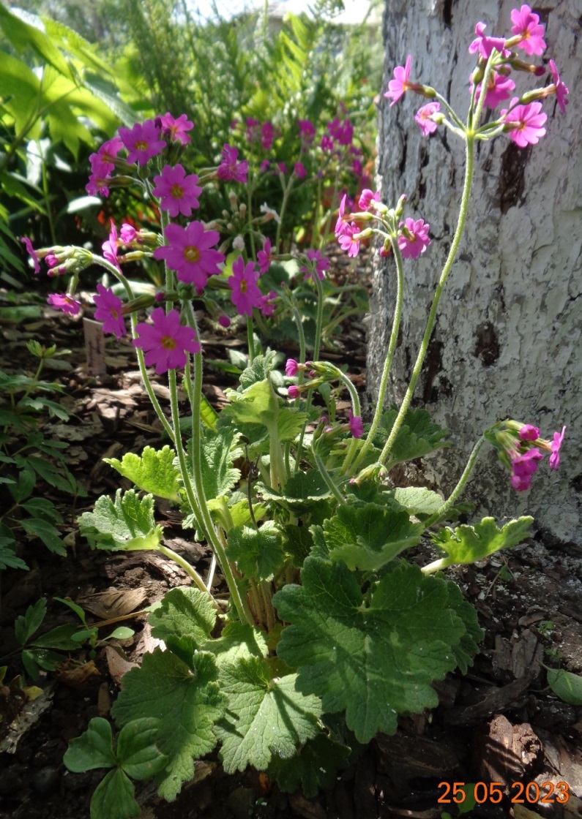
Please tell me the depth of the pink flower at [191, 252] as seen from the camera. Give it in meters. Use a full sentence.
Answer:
From the lens, the pink flower at [191, 252] is about 0.350 m away.
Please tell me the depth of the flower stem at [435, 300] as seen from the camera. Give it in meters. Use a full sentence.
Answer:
From the lens, the flower stem at [435, 300] is about 0.429 m away.
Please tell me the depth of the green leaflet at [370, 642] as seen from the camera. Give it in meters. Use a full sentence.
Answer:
From the lens, the green leaflet at [370, 642] is about 0.387 m away.
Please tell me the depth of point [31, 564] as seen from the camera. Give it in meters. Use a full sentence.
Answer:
From the lens, point [31, 564] is about 0.520 m away.
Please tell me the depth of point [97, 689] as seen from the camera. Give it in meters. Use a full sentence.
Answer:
From the lens, point [97, 689] is about 0.457 m away.
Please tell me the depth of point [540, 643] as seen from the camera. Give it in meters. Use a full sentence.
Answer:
From the lens, point [540, 643] is about 0.487 m away.
